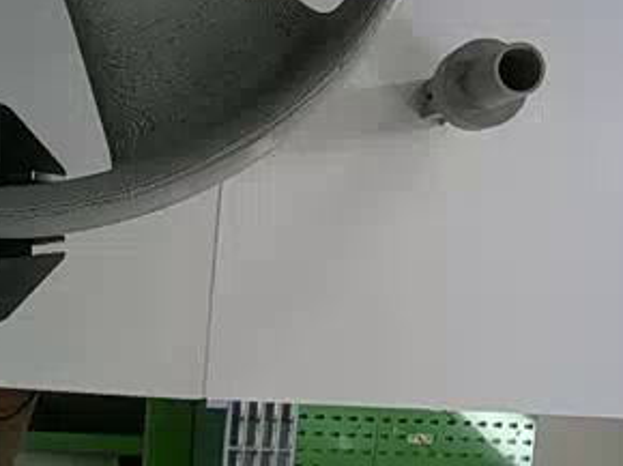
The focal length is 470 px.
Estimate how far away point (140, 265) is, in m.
0.41
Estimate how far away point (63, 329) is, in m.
0.41
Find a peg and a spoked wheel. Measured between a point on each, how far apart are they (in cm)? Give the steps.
Peg: at (486, 84), depth ≈ 32.8 cm
Spoked wheel: at (170, 69), depth ≈ 14.7 cm
Difference in the image plane ≈ 19.8 cm
Depth difference = 32.8 - 14.7 = 18.1 cm
Total distance = √(difference in the image plane² + depth difference²) = √(19.8² + 18.1²) = 26.8 cm
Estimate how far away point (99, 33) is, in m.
0.15
